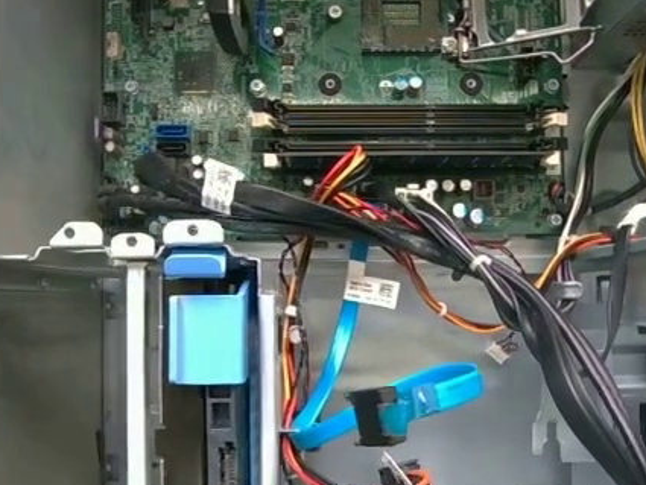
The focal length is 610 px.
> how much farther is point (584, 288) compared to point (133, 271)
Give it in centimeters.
11.0
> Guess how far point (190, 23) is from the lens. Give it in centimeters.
33.0
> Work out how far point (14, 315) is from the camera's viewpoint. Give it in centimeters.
23.1
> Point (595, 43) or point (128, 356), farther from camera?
point (595, 43)
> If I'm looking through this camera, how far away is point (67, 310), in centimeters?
28.0
